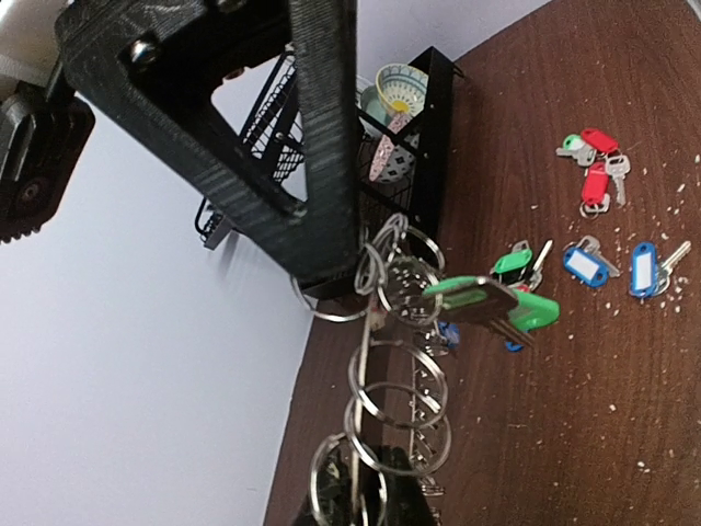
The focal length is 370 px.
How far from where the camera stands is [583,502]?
0.676ft

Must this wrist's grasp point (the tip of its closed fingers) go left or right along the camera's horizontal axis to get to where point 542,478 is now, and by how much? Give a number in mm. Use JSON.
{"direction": "right", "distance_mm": 146}

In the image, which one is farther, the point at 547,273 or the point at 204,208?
the point at 204,208

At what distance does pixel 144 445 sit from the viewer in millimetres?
499

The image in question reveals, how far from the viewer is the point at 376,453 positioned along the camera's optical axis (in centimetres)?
8.6

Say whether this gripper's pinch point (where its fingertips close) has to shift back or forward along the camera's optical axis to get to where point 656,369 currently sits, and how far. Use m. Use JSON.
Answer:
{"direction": "forward", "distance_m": 0.109}

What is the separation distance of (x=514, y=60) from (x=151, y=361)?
0.75 m

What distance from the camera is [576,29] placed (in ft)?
1.21

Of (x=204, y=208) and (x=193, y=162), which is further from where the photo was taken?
(x=204, y=208)

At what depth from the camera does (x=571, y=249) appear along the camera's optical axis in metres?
0.30

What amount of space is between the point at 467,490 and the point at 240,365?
1.467 feet

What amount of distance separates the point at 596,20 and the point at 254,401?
2.645ft

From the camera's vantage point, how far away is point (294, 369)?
0.66 metres

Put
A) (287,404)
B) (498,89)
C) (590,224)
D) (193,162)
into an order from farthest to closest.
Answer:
1. (287,404)
2. (498,89)
3. (590,224)
4. (193,162)

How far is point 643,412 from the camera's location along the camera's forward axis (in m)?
0.20

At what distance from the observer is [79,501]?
1.354ft

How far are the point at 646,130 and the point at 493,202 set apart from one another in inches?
7.76

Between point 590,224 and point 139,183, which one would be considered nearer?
point 590,224

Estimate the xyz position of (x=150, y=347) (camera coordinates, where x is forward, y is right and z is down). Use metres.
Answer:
(0.534, -0.348, 0.122)

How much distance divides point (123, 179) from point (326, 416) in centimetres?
52.7

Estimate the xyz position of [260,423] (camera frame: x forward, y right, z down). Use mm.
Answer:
(615, -183, 271)

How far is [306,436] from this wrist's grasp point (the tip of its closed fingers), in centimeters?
52.2

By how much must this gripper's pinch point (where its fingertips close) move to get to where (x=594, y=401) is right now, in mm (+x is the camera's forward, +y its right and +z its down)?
(142, 180, 47)

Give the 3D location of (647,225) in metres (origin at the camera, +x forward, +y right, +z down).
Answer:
(0.242, 0.239, -0.041)

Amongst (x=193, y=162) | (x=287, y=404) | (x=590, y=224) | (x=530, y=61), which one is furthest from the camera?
(x=287, y=404)

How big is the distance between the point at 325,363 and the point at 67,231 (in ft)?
1.63

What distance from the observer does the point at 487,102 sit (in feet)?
1.60
